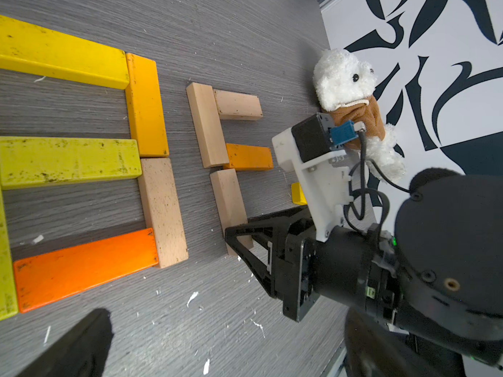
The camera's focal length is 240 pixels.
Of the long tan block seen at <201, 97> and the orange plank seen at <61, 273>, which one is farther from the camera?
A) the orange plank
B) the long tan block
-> B) the long tan block
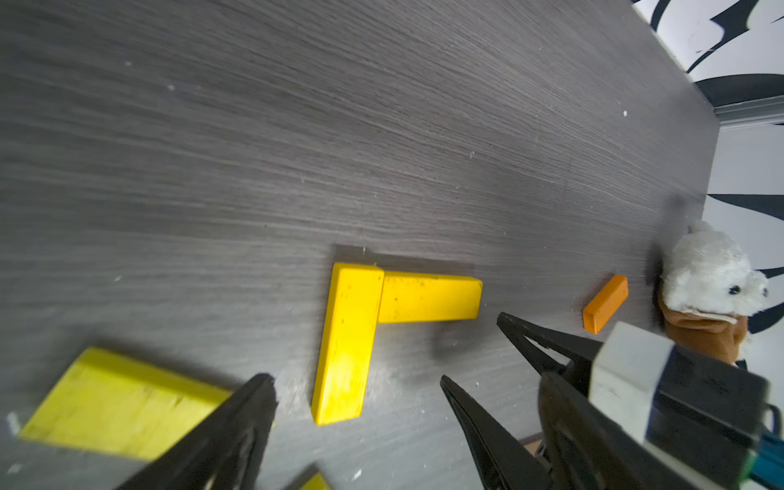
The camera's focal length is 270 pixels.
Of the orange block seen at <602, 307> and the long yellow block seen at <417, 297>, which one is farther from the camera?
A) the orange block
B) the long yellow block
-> A) the orange block
